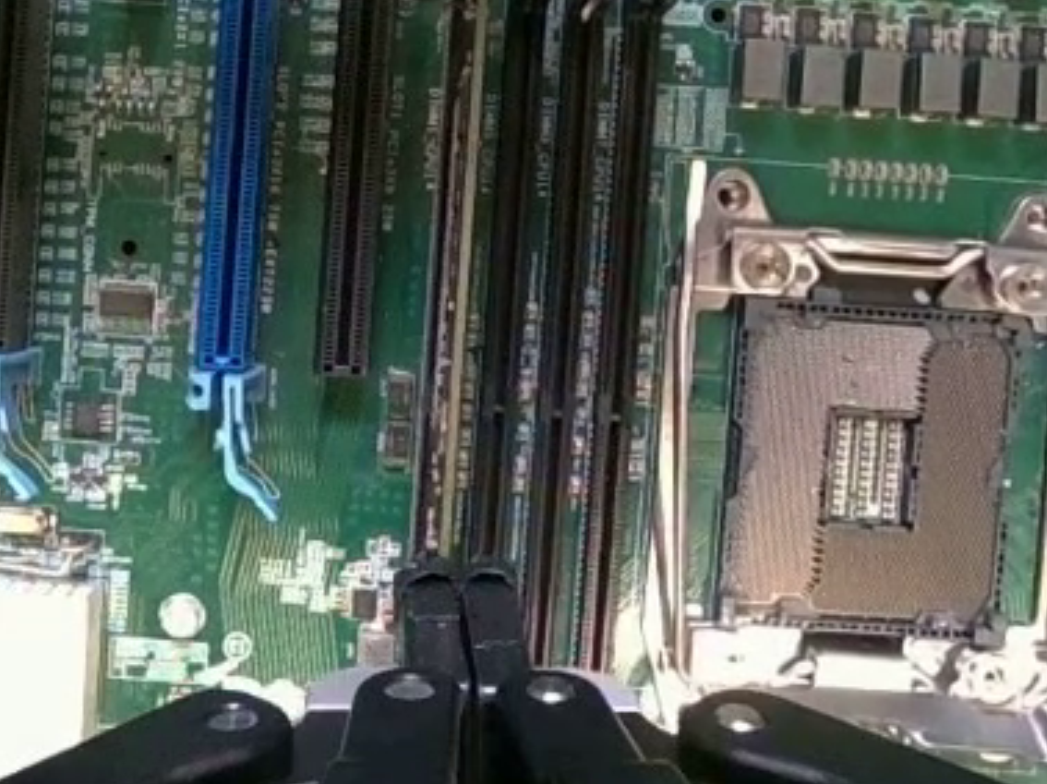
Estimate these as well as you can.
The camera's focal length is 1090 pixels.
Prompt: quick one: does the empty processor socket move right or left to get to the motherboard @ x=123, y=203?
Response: Left

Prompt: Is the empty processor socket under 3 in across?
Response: Yes

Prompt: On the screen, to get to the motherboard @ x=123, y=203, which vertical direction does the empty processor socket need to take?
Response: Up

